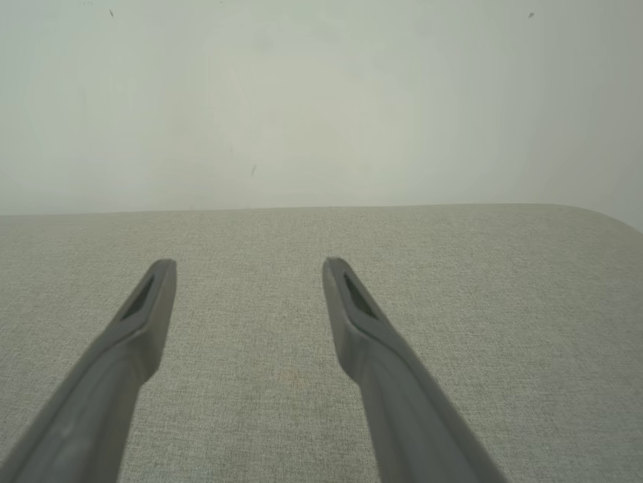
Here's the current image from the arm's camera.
- Estimate depth: point (179, 336). Answer in a sentence.
- That's 0.246 meters.
- Taking point (497, 346) as the closer one, how much farther is point (13, 124)? Answer in a sentence.
- Point (13, 124) sits 0.256 meters further back.
- Distance from point (532, 159) to point (207, 115)? Answer in a sentence.
- It comes to 0.469 meters.
- At what distance from the camera does point (207, 115) appear? Tell me briefly.
- Maybe 0.521 meters.
- Estimate, in the real 3D scene, the distance from point (497, 346) to point (576, 146). Answer in a sentence.
- That's roughly 0.432 meters.
- Point (304, 120) — depth? Tell me briefly.
- Close to 0.530 meters.
- Could you estimate how far point (576, 146) is from the camera? Tell me briefly.
- 0.558 meters.
